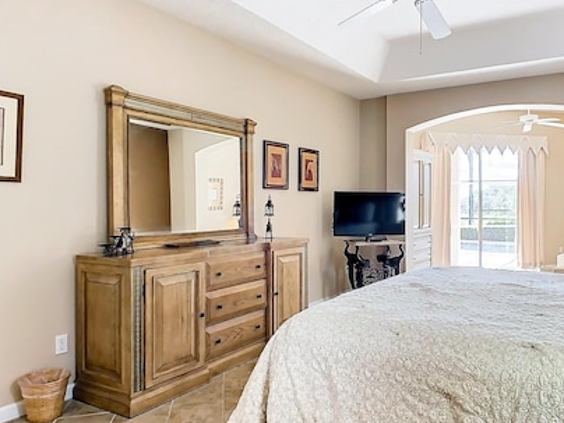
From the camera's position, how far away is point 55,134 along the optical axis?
2960 mm

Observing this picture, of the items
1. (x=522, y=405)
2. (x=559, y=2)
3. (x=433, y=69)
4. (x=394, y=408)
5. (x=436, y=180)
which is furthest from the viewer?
(x=436, y=180)

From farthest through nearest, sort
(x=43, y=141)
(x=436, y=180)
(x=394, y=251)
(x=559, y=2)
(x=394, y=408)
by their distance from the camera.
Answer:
(x=436, y=180), (x=394, y=251), (x=559, y=2), (x=43, y=141), (x=394, y=408)

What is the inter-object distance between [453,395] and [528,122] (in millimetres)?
5782

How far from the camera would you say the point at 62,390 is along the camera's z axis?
9.16 ft

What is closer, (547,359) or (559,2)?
(547,359)

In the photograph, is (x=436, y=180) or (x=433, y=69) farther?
(x=436, y=180)

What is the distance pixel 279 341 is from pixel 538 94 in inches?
165

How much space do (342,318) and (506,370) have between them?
0.67m

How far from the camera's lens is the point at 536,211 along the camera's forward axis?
7.33m

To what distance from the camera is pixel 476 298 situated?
2126 millimetres

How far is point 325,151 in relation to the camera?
5.29 meters

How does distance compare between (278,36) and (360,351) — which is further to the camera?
(278,36)

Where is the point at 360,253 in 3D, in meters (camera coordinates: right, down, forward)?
(0.99, 0.52, 5.58)

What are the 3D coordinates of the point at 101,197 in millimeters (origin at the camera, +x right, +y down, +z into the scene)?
(-1154, -89, 3183)

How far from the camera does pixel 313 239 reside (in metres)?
5.13

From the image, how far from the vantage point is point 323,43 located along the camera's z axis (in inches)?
162

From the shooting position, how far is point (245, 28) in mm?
3717

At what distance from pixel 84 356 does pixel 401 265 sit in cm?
371

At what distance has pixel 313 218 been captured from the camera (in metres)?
5.13

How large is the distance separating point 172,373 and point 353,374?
167 centimetres

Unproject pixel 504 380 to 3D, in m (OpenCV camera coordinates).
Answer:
(0.70, 0.53, 1.35)

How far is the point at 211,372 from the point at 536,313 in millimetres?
2233
